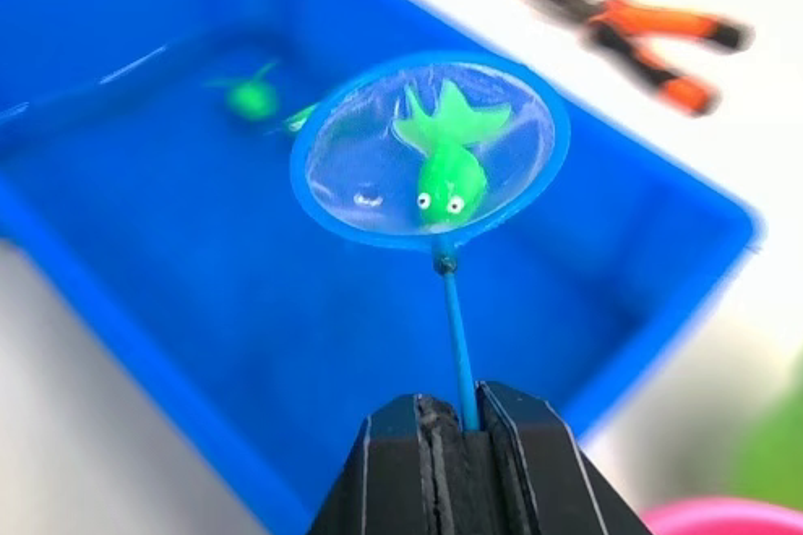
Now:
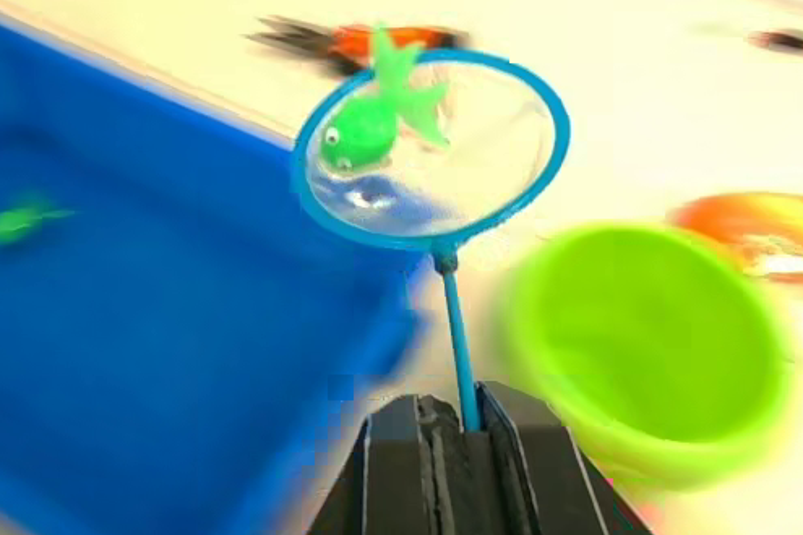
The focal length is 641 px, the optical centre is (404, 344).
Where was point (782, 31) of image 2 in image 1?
out of view
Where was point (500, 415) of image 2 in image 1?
on the gripper
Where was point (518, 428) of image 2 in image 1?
on the gripper
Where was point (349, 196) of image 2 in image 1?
moved
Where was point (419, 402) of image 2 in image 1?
on the gripper
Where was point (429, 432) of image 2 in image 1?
on the gripper
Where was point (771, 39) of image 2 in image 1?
out of view
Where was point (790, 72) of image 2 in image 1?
out of view
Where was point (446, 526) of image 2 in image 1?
on the gripper
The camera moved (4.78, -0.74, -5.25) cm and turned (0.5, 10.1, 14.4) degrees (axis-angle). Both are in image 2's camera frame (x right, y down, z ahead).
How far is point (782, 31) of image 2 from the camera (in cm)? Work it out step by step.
Same point in image 1: out of view, so can't triangulate
Estimated depth ≈ 48.2 cm
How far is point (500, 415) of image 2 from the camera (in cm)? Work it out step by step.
Same point in image 1: it moves with the camera, so can't triangulate
Estimated depth ≈ 8.0 cm
